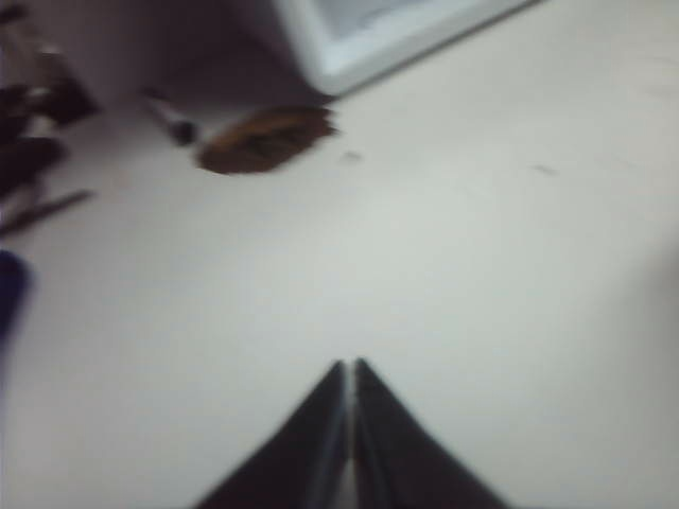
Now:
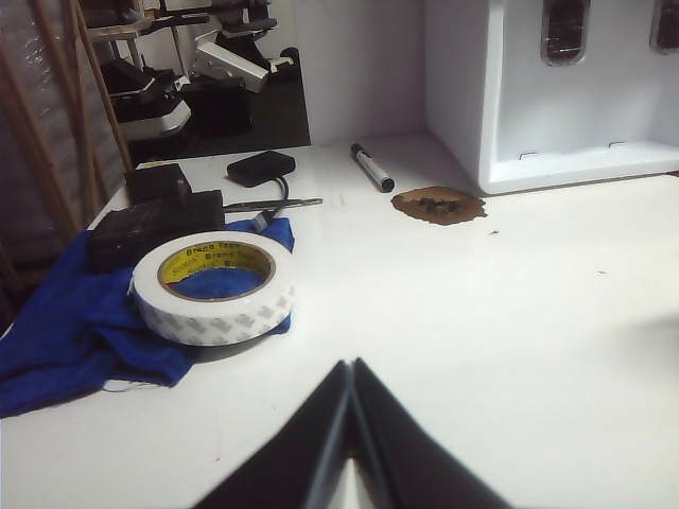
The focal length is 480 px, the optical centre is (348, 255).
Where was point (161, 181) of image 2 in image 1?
out of view
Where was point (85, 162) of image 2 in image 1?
out of view
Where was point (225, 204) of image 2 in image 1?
out of view
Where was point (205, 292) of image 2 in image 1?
out of view
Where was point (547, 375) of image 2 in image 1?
out of view
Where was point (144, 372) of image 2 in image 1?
out of view
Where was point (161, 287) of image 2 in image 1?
out of view
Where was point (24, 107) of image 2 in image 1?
out of view
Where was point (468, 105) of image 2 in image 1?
out of view
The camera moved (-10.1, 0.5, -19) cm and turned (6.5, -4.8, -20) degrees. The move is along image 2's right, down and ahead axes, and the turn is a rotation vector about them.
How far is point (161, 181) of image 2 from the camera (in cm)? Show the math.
Match in image 1: out of view, so can't triangulate
Depth ≈ 59.6 cm
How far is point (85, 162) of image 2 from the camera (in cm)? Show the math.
Match in image 1: out of view, so can't triangulate
Depth ≈ 193.4 cm
